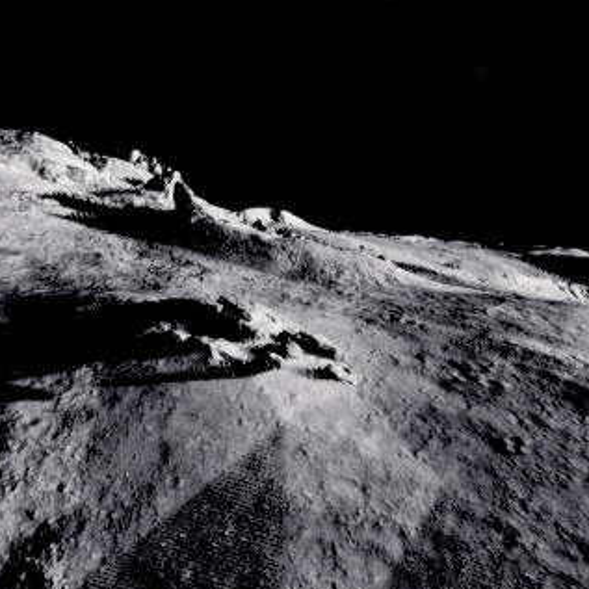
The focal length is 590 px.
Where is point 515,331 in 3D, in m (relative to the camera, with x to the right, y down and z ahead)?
(10.12, 1.70, 26.38)

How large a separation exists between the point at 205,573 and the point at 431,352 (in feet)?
45.5

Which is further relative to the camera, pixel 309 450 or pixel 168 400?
pixel 168 400

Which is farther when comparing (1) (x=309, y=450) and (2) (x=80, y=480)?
(1) (x=309, y=450)

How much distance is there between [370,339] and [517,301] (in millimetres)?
16358

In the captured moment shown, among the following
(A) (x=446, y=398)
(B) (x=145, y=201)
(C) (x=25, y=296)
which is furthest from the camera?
(B) (x=145, y=201)

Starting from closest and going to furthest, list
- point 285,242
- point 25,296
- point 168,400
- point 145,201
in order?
point 168,400 < point 25,296 < point 285,242 < point 145,201

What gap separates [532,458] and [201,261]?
33.3m

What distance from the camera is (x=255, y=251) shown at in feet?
154

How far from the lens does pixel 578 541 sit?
406 inches

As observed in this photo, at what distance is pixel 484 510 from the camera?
11291mm

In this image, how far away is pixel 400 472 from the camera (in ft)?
40.9

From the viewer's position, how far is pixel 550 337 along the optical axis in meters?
26.1

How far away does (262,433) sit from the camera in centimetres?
1358

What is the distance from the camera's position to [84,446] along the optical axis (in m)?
12.7

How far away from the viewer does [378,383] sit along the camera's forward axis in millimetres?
17700

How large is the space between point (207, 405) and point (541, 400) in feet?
32.1

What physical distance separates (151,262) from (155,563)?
33099 millimetres

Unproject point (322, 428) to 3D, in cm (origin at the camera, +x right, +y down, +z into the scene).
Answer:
(70, 313, 1402)

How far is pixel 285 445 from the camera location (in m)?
13.1

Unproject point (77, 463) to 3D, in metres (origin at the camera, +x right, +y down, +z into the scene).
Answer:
(-4.22, 3.32, 12.21)

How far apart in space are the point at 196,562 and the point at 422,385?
980 centimetres

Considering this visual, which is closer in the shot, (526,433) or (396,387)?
(526,433)
